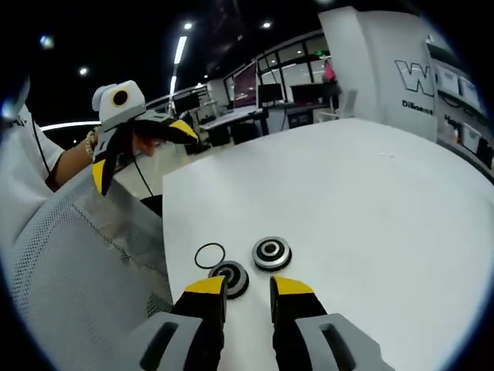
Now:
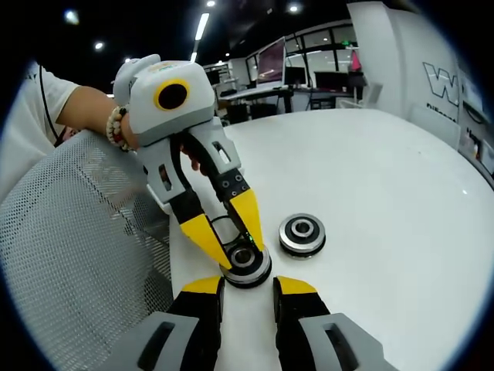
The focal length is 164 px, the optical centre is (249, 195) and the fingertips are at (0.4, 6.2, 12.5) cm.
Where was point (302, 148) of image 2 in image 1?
[275, 173]
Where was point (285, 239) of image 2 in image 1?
[257, 258]
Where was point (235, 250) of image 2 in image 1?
[218, 270]
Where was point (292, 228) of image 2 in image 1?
[261, 250]
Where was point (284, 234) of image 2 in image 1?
[256, 255]
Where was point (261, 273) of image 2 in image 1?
[240, 286]
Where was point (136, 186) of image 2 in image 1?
[125, 217]
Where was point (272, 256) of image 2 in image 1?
[249, 272]
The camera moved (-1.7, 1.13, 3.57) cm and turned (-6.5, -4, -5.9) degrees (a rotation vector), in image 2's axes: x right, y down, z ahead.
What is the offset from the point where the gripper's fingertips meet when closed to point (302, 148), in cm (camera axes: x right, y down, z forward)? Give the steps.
In image 1: (275, 173)
Lens distortion: too large to triangulate
Depth by eye ~ 29.2 cm
Right of the camera ~ 10.0 cm
Down from the camera ~ -8.9 cm
From the fingertips = (right, down, depth) - fingertips = (10.0, -8.9, 29.2) - (0.4, 6.2, 12.5) = (9.6, -15.1, 16.7) cm
Between the fingers? no
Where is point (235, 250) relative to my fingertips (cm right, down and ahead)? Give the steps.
In image 1: (218, 270)
Lens distortion: too large to triangulate
Depth by eye ~ 13.1 cm
Right of the camera ~ -1.1 cm
Down from the camera ~ 4.6 cm
From the fingertips = (right, down, depth) - fingertips = (-1.1, 4.6, 13.1) - (0.4, 6.2, 12.5) = (-1.5, -1.6, 0.6) cm
Between the fingers? maybe
